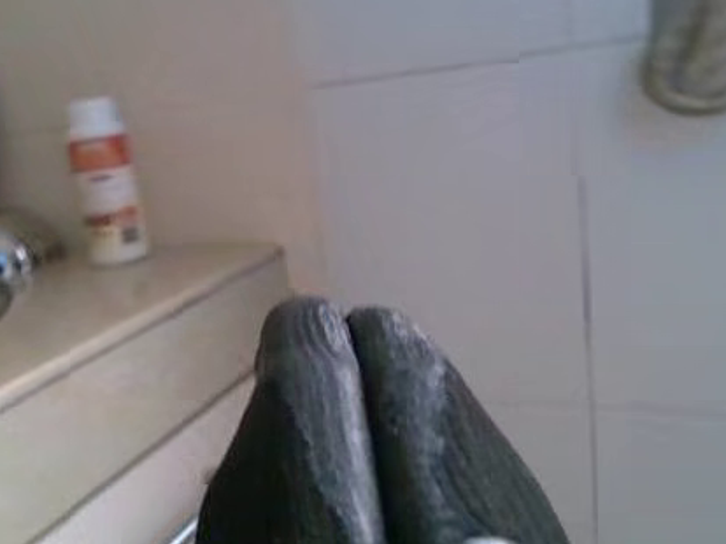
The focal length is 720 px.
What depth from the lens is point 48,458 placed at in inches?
13.33

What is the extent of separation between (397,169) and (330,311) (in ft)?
1.362

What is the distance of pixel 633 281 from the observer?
0.443 metres

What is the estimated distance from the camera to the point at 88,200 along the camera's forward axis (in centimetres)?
54.4

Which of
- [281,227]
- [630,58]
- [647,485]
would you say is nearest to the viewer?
[630,58]

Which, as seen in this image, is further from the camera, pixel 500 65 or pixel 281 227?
pixel 281 227

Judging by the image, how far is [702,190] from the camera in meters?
0.415

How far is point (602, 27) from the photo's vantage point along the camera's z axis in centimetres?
41.3

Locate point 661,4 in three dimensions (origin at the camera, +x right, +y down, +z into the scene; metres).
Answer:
(0.160, -0.144, 0.396)

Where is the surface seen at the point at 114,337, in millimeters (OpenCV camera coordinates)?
(-138, 37, 387)

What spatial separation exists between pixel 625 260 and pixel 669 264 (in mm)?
24

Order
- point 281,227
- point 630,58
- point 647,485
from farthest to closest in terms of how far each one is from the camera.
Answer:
point 281,227, point 647,485, point 630,58

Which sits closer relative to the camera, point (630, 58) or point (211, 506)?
point (211, 506)

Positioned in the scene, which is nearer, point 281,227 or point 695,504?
point 695,504

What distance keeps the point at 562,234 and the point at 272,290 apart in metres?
0.217

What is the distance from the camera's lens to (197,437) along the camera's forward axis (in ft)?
1.470

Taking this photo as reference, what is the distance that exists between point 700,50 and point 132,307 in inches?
13.45

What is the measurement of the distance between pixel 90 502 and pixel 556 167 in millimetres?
327

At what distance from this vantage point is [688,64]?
1.229ft

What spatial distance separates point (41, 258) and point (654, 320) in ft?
1.553

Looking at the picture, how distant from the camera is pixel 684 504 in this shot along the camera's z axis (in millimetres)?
472

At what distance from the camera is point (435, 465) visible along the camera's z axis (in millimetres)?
64

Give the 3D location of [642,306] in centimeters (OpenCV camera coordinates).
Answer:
(16.7, 2.1, 44.5)
